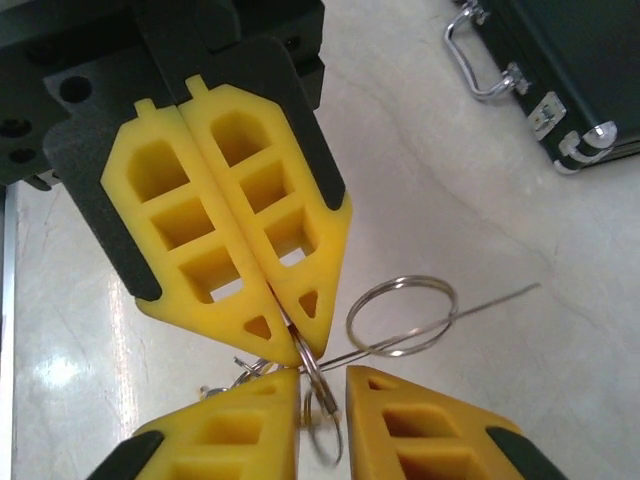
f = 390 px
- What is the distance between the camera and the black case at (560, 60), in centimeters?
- 33.9 centimeters
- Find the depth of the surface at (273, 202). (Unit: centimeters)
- 9.1 centimeters
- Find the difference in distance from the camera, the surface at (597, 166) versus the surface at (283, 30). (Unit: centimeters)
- 26.8 centimeters
